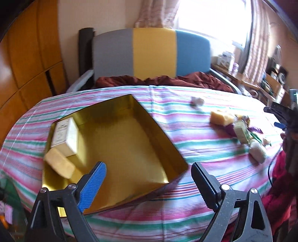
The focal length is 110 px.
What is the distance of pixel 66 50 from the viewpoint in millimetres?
828

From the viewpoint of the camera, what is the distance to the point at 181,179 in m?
0.177

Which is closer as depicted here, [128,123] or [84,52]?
[128,123]

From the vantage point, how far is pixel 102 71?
872 millimetres

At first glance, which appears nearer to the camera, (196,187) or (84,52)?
(196,187)

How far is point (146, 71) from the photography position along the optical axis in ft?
2.969

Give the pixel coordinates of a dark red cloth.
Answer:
(163,79)

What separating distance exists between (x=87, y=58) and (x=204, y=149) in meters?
1.170

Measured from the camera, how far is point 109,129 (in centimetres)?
30.4

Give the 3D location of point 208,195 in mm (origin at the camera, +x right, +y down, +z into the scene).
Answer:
(46, 49, 66)

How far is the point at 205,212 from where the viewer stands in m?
0.152

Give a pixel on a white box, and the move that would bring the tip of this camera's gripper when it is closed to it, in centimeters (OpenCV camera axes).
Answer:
(63,134), offset (-20.8, -2.5, 9.5)

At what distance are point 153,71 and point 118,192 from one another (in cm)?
96.1

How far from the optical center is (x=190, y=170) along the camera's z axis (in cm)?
21.9

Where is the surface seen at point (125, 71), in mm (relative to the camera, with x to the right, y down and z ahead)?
(-193, -515, 890)

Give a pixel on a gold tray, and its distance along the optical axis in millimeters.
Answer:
[130,141], 274 millimeters

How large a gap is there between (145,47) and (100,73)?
1.510ft

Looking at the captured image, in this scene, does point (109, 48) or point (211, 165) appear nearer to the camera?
point (211, 165)

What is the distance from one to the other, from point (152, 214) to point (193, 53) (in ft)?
3.786

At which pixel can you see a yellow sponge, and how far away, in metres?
[59,164], 0.166 metres

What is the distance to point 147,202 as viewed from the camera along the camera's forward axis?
0.574ft
